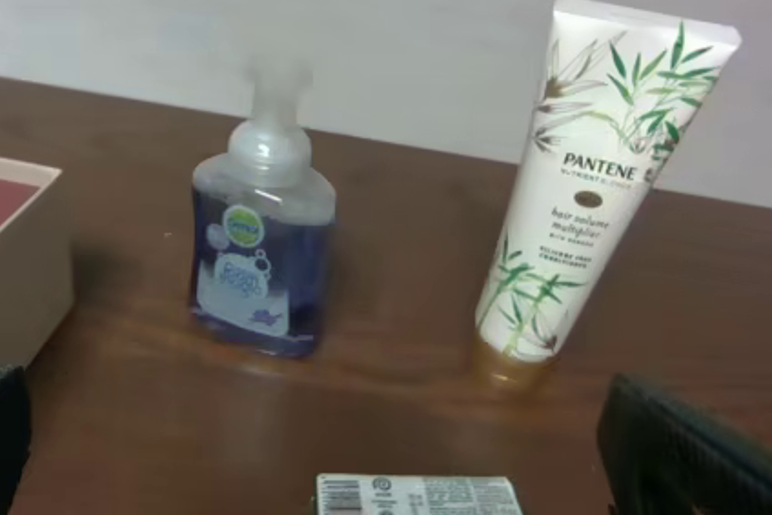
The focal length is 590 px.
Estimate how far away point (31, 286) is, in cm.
29.1
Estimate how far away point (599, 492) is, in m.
0.29
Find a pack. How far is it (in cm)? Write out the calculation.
Pixel: (419, 503)
Opposite edges: (315, 502), (518, 502)
Size in pixels = 518 − 315 = 203 px
True size ≈ 8.5 cm
Distance from the camera = focal length × true size ÷ size in pixels = 590 × 8.5 ÷ 203 = 24.7 cm
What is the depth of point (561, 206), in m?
0.28
